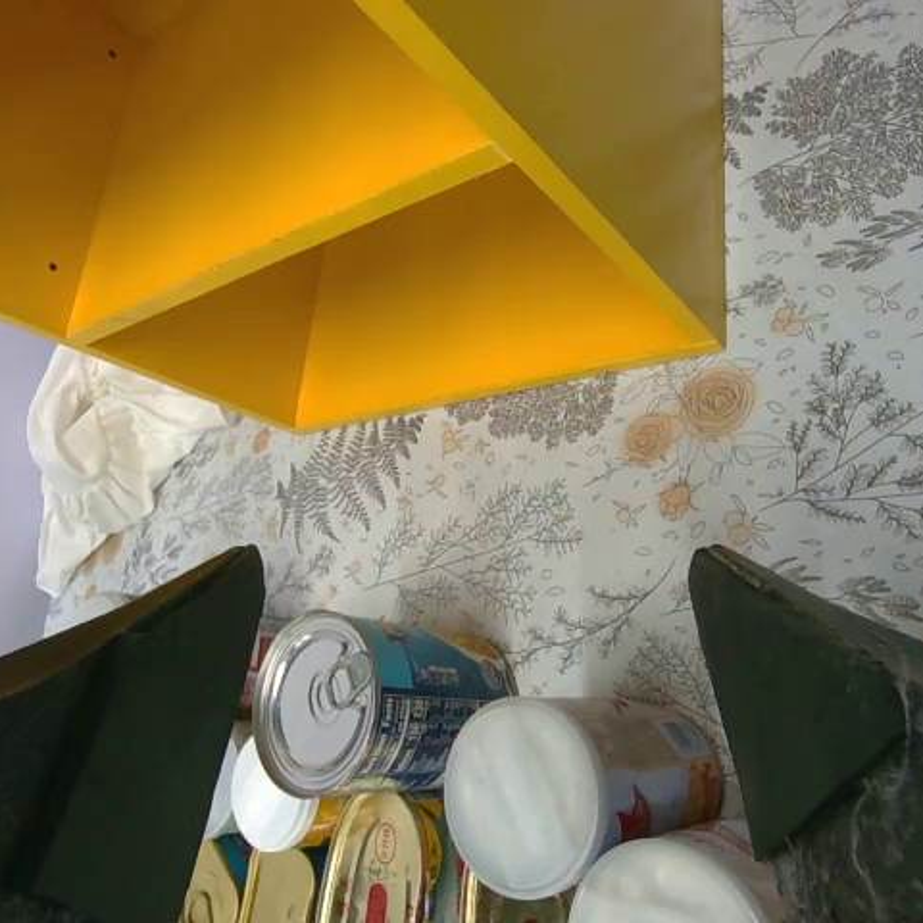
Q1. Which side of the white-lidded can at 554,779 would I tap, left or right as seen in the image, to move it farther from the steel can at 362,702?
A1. Left.

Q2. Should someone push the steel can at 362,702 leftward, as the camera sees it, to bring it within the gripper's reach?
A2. No.

